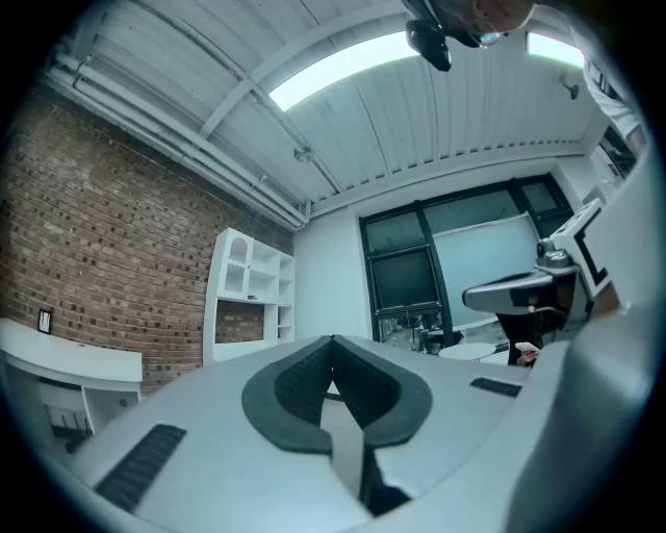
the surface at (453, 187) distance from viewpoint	1.81 m
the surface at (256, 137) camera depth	1.33 m
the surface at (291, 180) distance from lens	2.01 m
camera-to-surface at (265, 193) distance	1.67 m
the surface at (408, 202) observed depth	2.15 m
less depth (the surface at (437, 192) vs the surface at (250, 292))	the surface at (250, 292)
